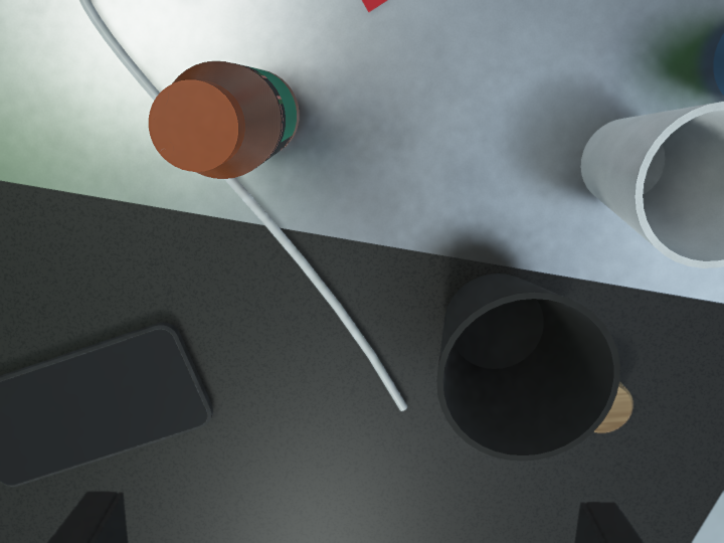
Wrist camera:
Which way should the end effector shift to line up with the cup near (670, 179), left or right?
right

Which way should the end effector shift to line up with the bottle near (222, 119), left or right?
left

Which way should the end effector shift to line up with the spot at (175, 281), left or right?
left

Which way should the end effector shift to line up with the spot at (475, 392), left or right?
right

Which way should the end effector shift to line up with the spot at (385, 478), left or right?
right

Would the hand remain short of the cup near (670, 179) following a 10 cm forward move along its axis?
yes

